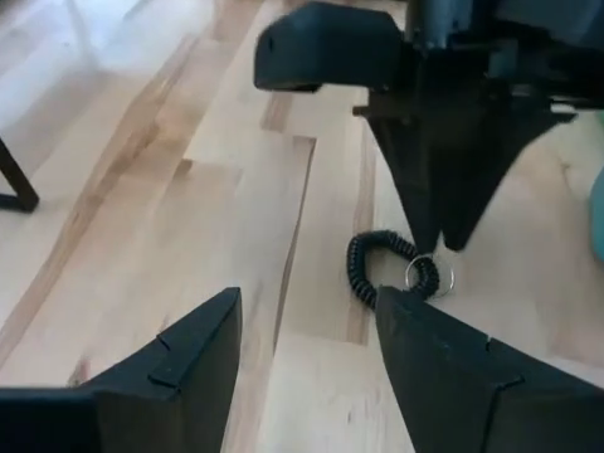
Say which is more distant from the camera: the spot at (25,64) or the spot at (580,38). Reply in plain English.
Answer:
The spot at (25,64) is deeper.
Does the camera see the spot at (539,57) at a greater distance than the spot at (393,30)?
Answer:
yes
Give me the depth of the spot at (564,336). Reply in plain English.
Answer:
I'd estimate 21.1 cm.
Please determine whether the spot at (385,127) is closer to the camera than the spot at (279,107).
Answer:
yes
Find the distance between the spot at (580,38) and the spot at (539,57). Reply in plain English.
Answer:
Looks like 5.5 cm.
